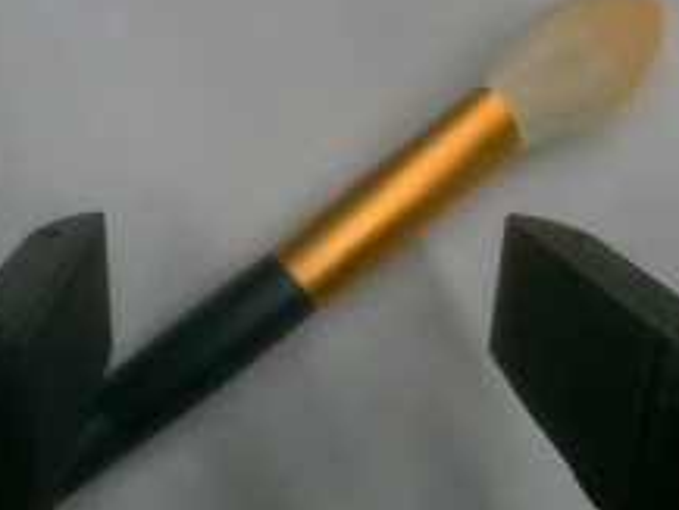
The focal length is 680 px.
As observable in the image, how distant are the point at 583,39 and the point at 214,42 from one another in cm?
6.4

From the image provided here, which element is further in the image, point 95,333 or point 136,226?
point 136,226

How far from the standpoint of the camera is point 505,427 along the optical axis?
0.123 metres

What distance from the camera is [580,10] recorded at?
0.120 meters

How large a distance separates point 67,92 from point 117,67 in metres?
0.010

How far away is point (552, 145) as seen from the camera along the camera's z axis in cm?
13.3

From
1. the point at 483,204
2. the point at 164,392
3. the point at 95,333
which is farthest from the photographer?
the point at 483,204

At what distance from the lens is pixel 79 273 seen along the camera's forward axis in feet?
0.256

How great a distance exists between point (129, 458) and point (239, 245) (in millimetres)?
40

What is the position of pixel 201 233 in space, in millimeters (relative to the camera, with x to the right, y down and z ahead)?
(-25, -4, 118)

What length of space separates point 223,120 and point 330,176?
0.022m

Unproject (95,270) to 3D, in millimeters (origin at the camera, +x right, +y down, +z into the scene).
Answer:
(-32, 2, 85)

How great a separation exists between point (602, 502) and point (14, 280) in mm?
68

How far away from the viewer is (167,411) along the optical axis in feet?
0.354

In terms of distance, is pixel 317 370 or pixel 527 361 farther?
pixel 317 370

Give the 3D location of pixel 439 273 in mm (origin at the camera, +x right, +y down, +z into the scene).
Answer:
(17, 3, 125)

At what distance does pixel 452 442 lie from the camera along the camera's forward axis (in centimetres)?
12.1

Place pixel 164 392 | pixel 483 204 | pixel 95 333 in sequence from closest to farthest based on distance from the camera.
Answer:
pixel 95 333
pixel 164 392
pixel 483 204

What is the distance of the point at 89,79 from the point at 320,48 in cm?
4.4

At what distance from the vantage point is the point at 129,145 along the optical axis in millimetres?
118

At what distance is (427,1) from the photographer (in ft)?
0.435

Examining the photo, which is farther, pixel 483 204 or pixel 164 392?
pixel 483 204

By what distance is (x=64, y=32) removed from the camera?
11.9 cm
